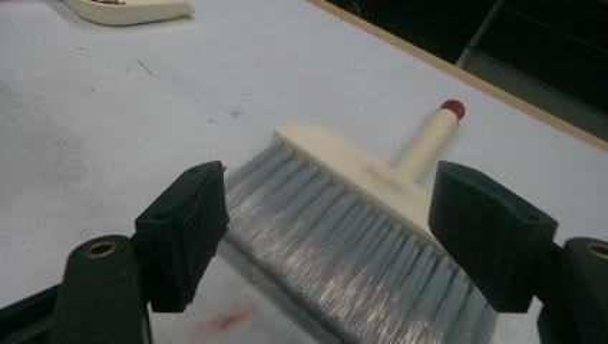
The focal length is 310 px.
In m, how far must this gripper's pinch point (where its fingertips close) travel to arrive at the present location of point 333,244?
0.05

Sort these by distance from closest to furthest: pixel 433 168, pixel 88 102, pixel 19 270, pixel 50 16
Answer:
1. pixel 19 270
2. pixel 88 102
3. pixel 433 168
4. pixel 50 16

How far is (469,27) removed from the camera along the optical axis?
4.585 feet

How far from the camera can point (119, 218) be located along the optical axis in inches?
6.16

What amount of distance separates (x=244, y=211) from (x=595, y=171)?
1.127 ft

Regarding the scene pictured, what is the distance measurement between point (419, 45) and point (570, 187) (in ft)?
5.09

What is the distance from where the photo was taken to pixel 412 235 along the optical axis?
0.17 metres

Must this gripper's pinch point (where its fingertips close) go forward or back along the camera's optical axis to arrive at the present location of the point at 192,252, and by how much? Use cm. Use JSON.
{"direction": "back", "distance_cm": 3.9}

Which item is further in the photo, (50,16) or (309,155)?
(50,16)

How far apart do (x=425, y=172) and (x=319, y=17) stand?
291mm

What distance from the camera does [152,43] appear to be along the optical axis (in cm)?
27.7

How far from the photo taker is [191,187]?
80 mm

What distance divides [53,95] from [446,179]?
0.24m

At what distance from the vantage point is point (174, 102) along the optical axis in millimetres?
228

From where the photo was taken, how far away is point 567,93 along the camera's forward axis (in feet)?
4.26

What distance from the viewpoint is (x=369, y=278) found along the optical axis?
0.481 ft

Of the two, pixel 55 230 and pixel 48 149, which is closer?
pixel 55 230

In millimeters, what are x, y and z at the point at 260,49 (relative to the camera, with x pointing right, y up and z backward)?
(-44, 125, -317)

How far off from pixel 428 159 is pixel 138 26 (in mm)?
286

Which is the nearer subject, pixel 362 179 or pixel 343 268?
pixel 343 268

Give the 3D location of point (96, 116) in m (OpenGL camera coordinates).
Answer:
(-0.134, 0.036, -0.200)

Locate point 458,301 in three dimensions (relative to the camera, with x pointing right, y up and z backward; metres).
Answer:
(0.073, -0.062, -0.147)

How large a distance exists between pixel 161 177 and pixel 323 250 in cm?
10.2

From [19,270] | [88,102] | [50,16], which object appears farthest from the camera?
[50,16]

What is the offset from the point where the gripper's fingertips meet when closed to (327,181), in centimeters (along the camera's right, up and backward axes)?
(0.5, 0.1, -7.1)

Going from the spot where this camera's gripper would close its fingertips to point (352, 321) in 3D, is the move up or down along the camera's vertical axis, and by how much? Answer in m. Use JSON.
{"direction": "down", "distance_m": 0.057}

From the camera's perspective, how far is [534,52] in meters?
1.29
